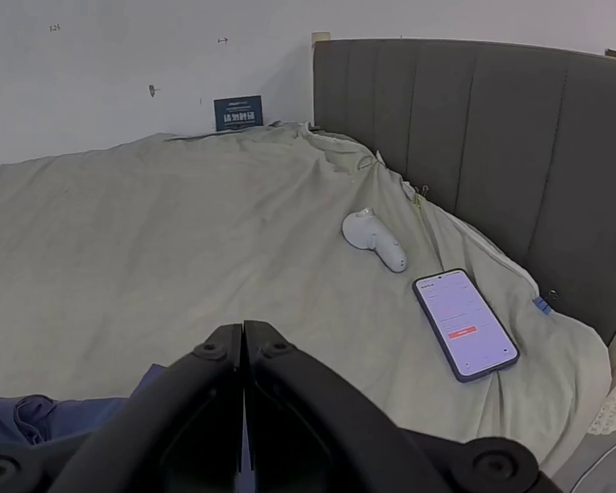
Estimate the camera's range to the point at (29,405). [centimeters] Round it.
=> It's 26 cm away.
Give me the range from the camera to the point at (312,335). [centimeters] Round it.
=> The camera is 40 cm from the point at (312,335).
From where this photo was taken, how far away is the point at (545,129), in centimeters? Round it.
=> About 35 cm.
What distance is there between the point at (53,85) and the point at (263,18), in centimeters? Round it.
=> Around 81 cm, point to point.
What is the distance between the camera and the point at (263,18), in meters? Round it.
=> Close to 1.05 m.
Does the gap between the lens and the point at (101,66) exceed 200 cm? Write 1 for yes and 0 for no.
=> 0
